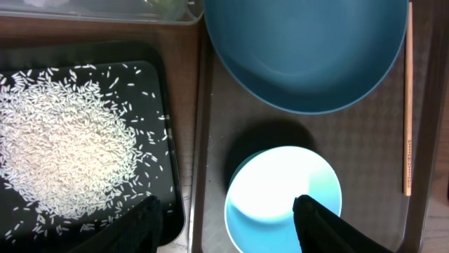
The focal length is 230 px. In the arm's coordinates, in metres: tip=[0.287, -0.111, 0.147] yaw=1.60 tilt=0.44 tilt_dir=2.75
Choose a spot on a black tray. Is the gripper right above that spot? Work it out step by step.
Black tray: at (111, 53)
Where the gripper would land: (198, 150)
Gap right in the image ≈ -0.085 m
Gap up in the image ≈ 0.098 m
Image right, in the arm's axes = (cos(yaw), sin(yaw)) = (cos(1.60), sin(1.60)) = (-0.029, 1.000)
Image up, in the arm's axes = (-sin(yaw), cos(yaw)) = (-1.000, -0.029)
Move = gap right × image right + gap up × image up = -0.085 × (-0.029, 1.000) + 0.098 × (-1.000, -0.029) = (-0.096, -0.088) m
Target = tip + move = (0.287, -0.111) + (-0.096, -0.088) = (0.191, -0.199) m
Distance to move = √((-0.096)² + (-0.088)²) = 0.130 m
Lined up (within 0.02 m)? 0.130 ≥ 0.02, so no
